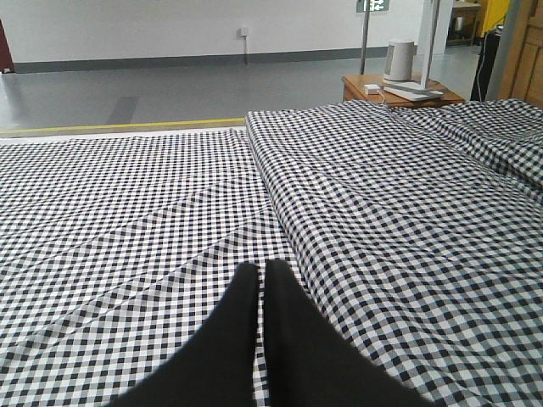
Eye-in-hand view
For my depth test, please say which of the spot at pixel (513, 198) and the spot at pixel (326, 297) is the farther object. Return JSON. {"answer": "spot at pixel (513, 198)"}
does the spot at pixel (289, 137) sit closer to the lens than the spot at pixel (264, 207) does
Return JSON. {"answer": false}
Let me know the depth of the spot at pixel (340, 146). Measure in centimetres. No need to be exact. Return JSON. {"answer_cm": 112}
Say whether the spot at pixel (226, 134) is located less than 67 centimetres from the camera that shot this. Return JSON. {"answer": false}
